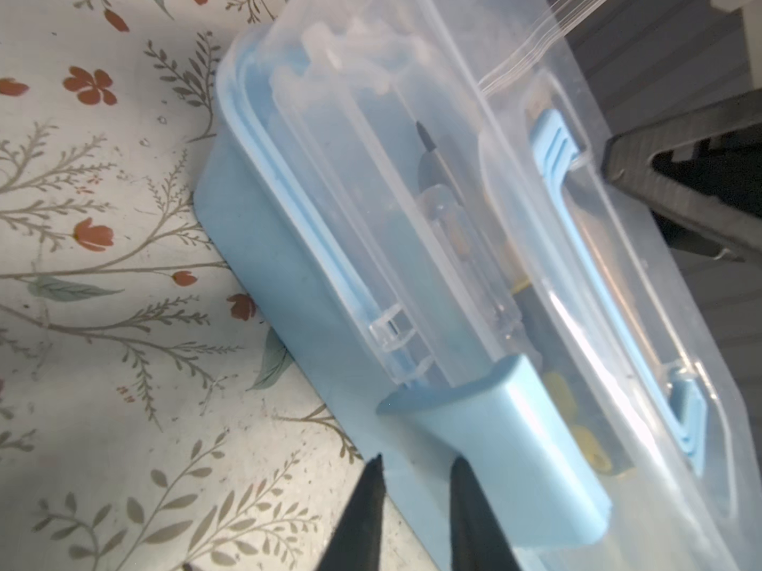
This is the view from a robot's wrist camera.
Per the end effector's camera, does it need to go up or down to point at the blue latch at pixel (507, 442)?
up

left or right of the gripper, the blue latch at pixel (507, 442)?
right

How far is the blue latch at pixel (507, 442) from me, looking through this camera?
8.1 centimetres

